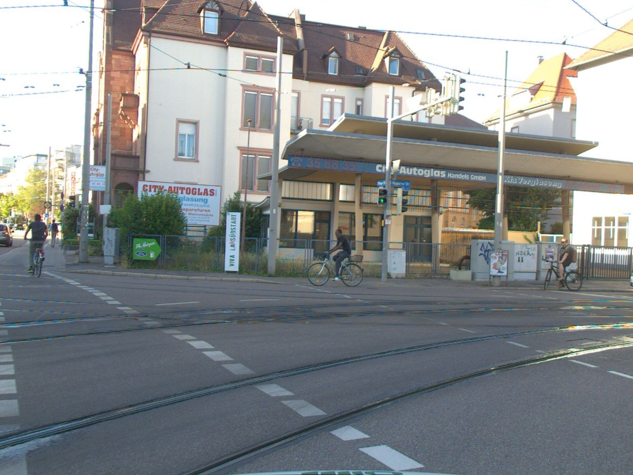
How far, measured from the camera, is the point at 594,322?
41.4ft

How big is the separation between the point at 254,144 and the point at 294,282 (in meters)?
22.5

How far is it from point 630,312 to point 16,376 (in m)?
13.2

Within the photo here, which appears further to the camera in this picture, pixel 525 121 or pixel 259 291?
pixel 525 121

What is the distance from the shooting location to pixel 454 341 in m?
9.61

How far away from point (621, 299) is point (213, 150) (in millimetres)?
28798

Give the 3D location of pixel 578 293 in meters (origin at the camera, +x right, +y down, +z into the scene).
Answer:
(8.31, 1.69, 20.25)

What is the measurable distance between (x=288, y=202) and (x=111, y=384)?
29.1m

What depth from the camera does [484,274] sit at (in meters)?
25.0

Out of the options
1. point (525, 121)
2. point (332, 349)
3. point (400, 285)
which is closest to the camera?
point (332, 349)

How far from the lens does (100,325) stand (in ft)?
32.3

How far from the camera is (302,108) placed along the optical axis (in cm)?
4960

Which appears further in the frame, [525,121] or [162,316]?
[525,121]

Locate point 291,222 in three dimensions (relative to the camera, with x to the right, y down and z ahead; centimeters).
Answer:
(-149, -85, 3805)

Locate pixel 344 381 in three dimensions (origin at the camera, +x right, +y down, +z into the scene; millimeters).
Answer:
(300, 1451, 6746)

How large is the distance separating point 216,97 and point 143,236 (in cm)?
1973

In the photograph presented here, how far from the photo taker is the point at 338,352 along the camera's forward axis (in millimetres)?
8392

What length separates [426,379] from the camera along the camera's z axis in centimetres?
705

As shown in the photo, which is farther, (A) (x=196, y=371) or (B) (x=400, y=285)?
(B) (x=400, y=285)

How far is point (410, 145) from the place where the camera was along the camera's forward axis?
2391 cm

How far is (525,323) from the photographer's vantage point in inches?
476

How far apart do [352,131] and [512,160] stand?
22.0 ft

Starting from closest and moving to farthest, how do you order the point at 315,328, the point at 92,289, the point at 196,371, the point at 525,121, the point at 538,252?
the point at 196,371 < the point at 315,328 < the point at 92,289 < the point at 538,252 < the point at 525,121
